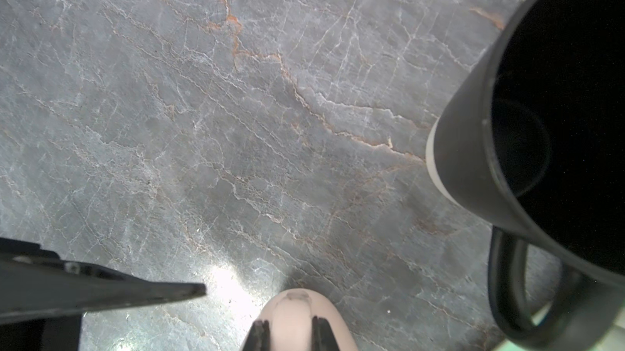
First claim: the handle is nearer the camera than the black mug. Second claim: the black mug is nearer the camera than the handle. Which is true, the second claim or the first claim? The first claim.
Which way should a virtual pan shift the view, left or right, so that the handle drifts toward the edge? Left.
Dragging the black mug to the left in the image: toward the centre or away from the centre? Toward the centre.
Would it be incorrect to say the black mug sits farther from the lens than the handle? No.
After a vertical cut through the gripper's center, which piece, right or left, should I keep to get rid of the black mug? Left.
